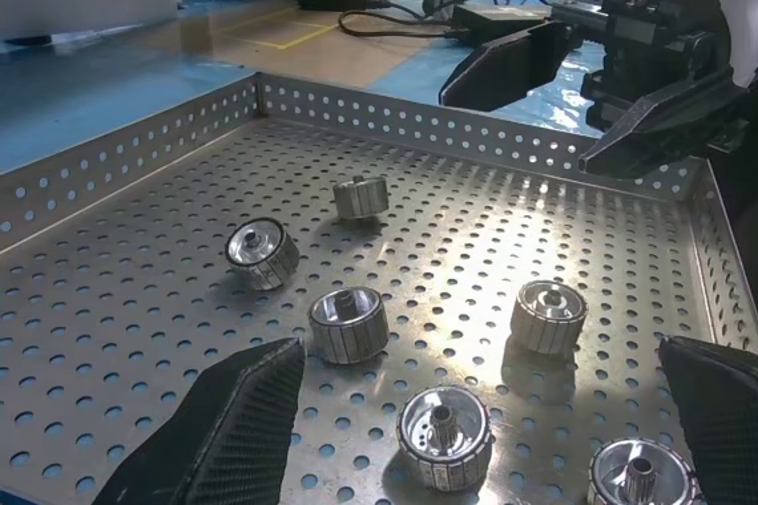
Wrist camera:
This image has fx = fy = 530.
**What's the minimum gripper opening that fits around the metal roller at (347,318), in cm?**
3.4 centimetres

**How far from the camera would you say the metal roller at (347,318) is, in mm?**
245 millimetres

